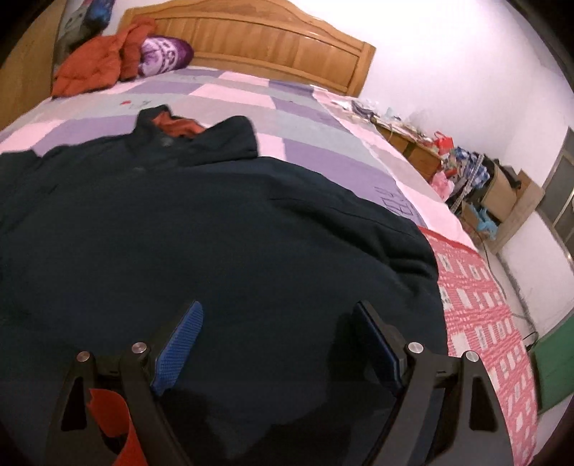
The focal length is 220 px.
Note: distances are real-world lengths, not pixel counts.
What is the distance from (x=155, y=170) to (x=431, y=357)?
284 millimetres

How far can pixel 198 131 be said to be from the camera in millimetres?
315

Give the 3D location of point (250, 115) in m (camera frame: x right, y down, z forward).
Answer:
(-0.085, -0.347, 0.540)

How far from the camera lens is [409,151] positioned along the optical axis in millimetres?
1465

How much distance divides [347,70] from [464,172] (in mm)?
1569

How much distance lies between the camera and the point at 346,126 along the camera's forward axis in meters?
0.821

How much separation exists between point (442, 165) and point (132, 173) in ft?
7.463

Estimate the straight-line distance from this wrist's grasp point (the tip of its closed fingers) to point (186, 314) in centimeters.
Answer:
5.9

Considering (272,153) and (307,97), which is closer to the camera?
(272,153)

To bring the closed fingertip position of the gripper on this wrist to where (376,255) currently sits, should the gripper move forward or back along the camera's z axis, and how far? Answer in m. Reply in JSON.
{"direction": "forward", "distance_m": 0.046}

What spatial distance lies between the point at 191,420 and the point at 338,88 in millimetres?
1836

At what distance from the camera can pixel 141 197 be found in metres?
0.177

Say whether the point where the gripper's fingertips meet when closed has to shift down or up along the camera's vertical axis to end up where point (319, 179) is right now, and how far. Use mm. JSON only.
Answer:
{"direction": "up", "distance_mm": 116}

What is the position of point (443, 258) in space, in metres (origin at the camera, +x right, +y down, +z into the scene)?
(0.305, 0.033, 0.332)

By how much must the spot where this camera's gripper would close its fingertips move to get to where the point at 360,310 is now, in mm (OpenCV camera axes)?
(40, 0, -22)

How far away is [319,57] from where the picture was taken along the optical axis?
3.903 feet

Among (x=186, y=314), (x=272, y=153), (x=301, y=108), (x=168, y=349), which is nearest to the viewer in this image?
(x=168, y=349)

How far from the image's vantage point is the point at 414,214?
16.23 inches

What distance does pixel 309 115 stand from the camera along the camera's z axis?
74.9 cm

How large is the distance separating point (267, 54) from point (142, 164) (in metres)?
1.556

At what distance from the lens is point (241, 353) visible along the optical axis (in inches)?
4.13

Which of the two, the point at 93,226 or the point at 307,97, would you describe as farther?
the point at 307,97

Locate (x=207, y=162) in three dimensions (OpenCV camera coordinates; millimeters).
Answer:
(-92, -98, 252)

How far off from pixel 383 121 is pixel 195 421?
1756 mm

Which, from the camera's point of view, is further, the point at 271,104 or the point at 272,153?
the point at 271,104

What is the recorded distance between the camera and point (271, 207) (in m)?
0.196

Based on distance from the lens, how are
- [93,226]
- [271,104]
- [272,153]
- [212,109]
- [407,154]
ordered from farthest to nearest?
1. [407,154]
2. [271,104]
3. [212,109]
4. [272,153]
5. [93,226]
